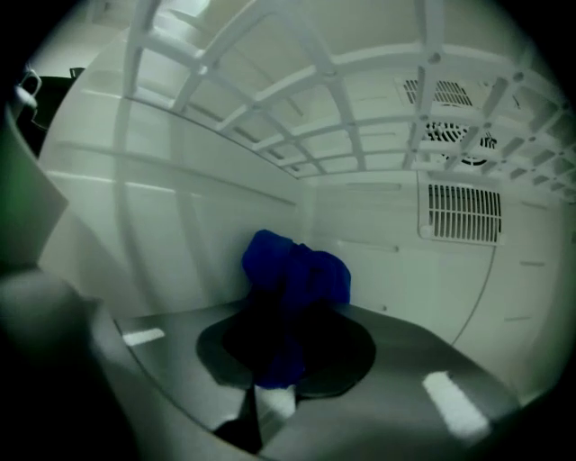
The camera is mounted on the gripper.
How far apart are pixel (209, 287) and pixel (317, 162) in real space, point to point, in metres? Return JSON.
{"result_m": 0.122}
Can you see a side wall? Return JSON.
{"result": true}
Can you see a grid shelf? Return JSON.
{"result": true}
How far is the back wall at (378, 271) located from pixel (252, 187), in metres? Return JSON.
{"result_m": 0.135}
Let me know the depth of pixel (332, 211). Give it in metres. Return JSON.
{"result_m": 0.144}
